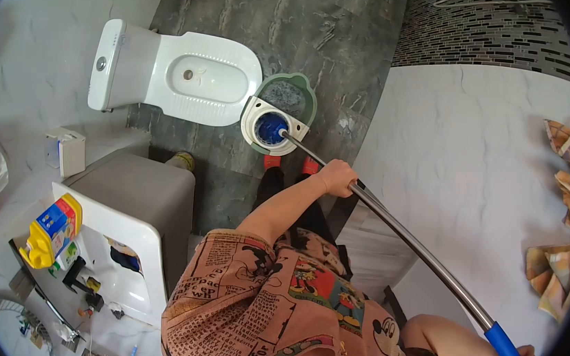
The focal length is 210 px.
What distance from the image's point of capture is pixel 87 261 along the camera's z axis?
19.01 inches

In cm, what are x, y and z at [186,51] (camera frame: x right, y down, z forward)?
(-46.5, -60.7, 80.6)

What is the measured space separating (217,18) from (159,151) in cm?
86.0

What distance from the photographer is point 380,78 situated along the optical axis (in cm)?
108.9

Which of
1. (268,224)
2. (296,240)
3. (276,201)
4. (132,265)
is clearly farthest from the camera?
(132,265)

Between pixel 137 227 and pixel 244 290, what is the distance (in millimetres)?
454

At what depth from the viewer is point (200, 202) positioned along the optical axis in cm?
131.8

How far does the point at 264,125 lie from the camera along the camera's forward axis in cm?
90.6

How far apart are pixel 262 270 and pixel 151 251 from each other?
0.434 meters

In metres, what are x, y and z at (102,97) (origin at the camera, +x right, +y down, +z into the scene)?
(-0.687, -0.301, 0.535)

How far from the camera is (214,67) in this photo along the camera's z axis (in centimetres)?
94.0

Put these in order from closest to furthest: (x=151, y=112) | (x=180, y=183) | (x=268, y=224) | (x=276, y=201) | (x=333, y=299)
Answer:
(x=333, y=299) → (x=268, y=224) → (x=276, y=201) → (x=180, y=183) → (x=151, y=112)

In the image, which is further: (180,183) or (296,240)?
(180,183)

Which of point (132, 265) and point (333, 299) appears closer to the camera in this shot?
point (333, 299)

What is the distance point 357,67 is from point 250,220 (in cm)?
110.9

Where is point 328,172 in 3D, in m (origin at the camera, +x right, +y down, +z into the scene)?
(0.111, -0.013, 0.531)

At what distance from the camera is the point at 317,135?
1.226 meters

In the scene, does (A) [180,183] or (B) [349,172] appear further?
(A) [180,183]

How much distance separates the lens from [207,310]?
0.160 m

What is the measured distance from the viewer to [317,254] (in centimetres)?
44.4

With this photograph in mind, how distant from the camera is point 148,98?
860mm

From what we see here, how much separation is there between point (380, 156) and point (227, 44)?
0.943m

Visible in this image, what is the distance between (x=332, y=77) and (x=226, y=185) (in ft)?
2.990
